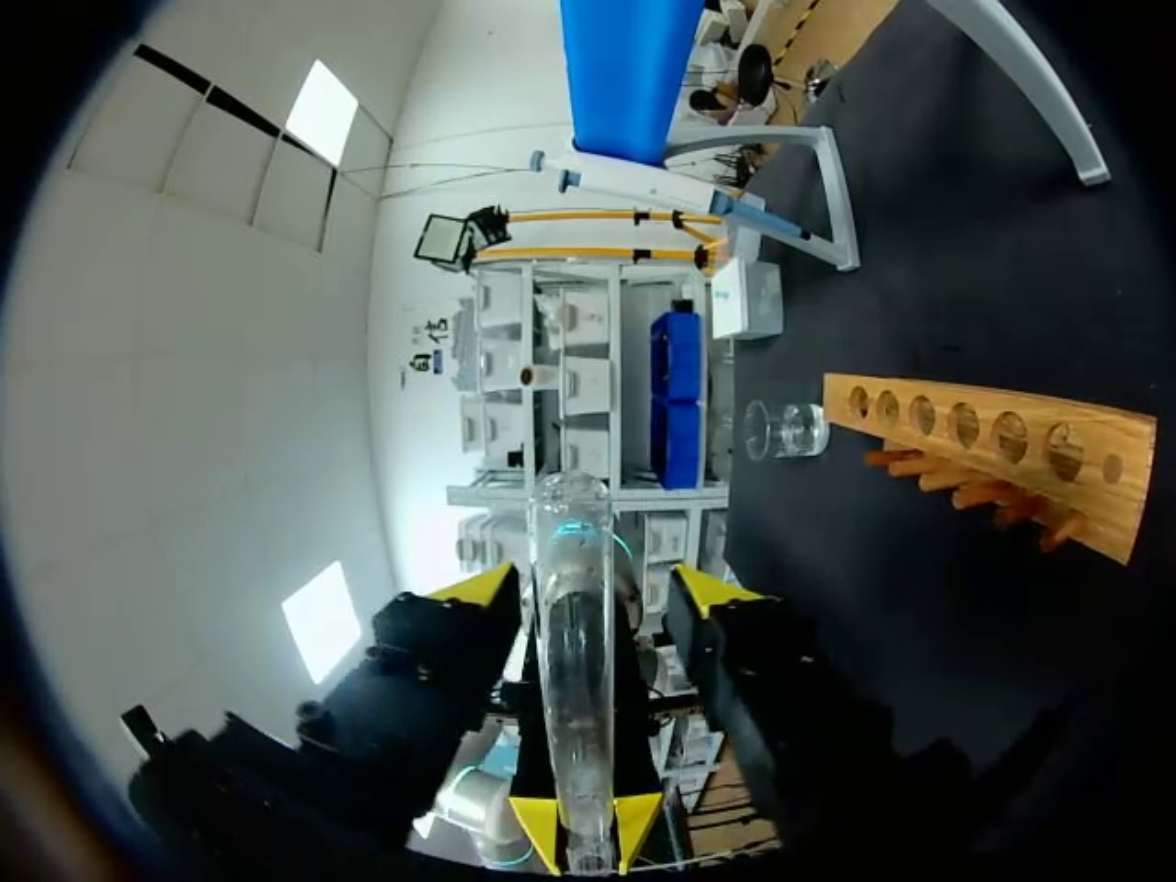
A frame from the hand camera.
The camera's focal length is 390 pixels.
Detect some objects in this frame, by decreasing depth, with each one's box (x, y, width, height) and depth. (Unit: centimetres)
white storage bin: [485, 514, 44, 57], 202.2 cm
white storage bin: [456, 514, 33, 59], 201.7 cm
white storage bin: [643, 564, 30, 52], 199.9 cm
metal shelving unit: [447, 261, 281, 305], 199.4 cm
white storage bin: [645, 513, 42, 49], 197.7 cm
white storage bin: [483, 401, 43, 57], 196.0 cm
white plastic box: [459, 397, 26, 57], 195.1 cm
white storage bin: [562, 426, 48, 54], 189.7 cm
white storage bin: [478, 338, 44, 53], 184.9 cm
blue plastic bin: [650, 397, 52, 94], 179.4 cm
white storage bin: [476, 270, 48, 59], 176.5 cm
white storage bin: [562, 288, 48, 57], 176.4 cm
white storage bin: [560, 356, 52, 59], 175.1 cm
blue plastic bin: [650, 312, 54, 90], 173.2 cm
white plastic box: [711, 257, 74, 83], 46.2 cm
clear glass beaker: [742, 401, 87, 60], 36.6 cm

